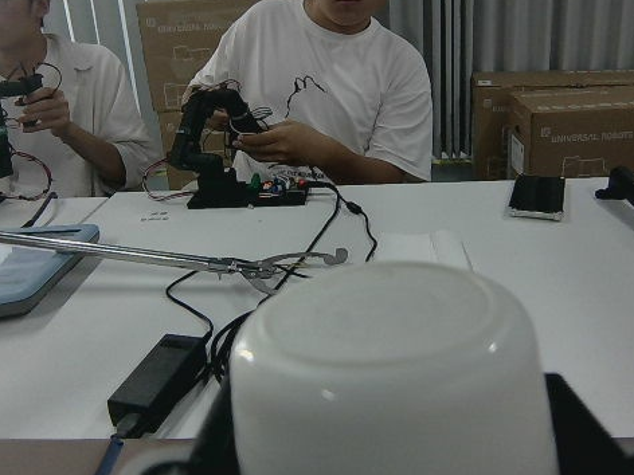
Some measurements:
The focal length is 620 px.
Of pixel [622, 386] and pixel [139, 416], pixel [622, 386] is lower.
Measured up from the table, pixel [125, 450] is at 0.08 m.
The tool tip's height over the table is 0.29 m.
